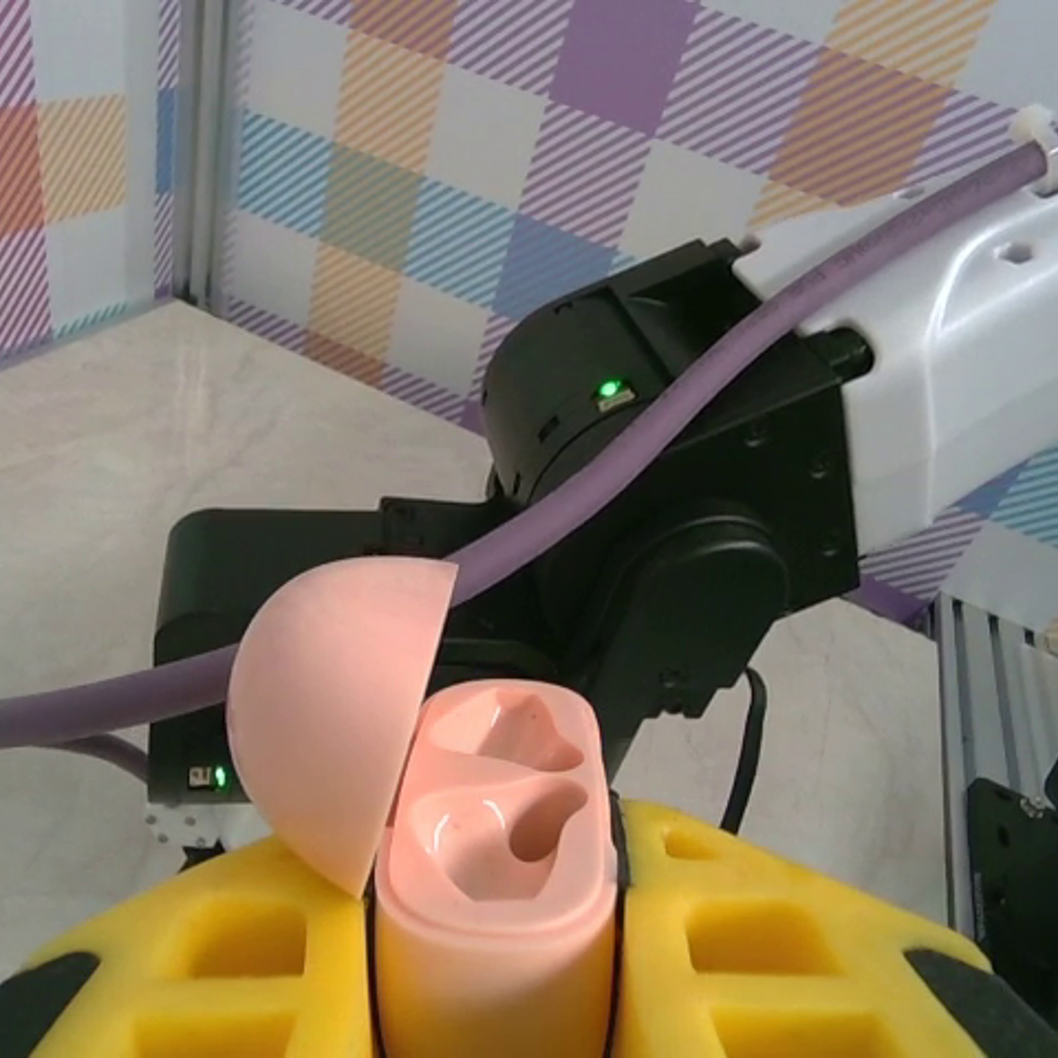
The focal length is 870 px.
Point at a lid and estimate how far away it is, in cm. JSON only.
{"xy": [336, 655], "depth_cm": 7.0}
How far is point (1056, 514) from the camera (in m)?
0.654
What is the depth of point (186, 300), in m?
0.839
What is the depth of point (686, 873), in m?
0.071
